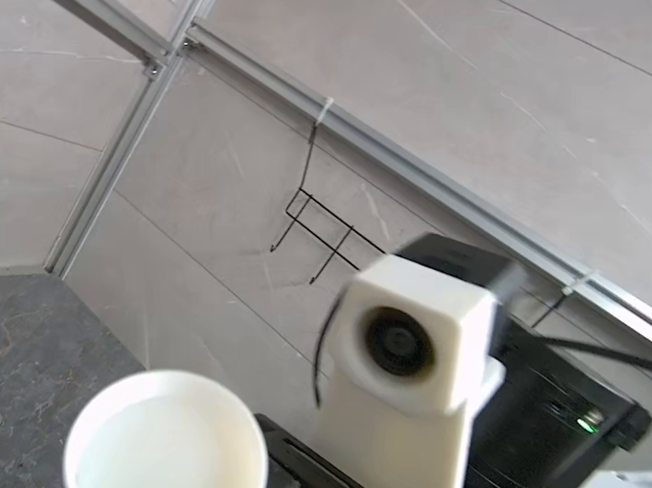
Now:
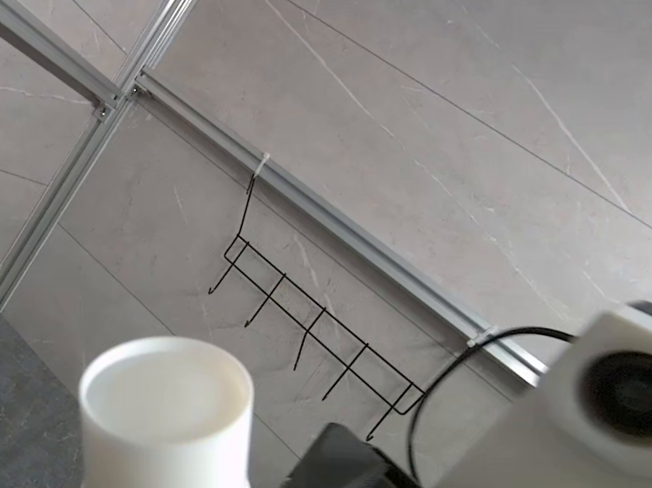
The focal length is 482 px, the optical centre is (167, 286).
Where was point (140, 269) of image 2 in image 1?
[199, 230]
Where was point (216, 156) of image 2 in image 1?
[274, 106]
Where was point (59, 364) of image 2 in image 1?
[122, 329]
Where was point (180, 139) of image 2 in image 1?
[235, 91]
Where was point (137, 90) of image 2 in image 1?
[188, 43]
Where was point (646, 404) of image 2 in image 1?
moved
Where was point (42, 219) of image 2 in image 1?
[98, 185]
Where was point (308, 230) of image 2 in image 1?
[377, 178]
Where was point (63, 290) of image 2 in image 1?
[122, 255]
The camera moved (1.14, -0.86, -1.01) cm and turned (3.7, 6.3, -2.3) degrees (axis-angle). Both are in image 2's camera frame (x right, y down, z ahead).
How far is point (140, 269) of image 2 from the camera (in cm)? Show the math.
Same point in image 1: (199, 230)
Lens distortion: small
With the camera's turn undone = (199, 230) rotated by (-3.7, -6.3, 2.3) degrees = (147, 262)
Shift in x = 147 - 140 = 7 px, too small to triangulate
Depth ~ 84.3 cm
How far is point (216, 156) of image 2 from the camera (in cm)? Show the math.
Same point in image 1: (274, 106)
Lens distortion: small, but non-square pixels can throw off triangulation
Depth ~ 79.3 cm
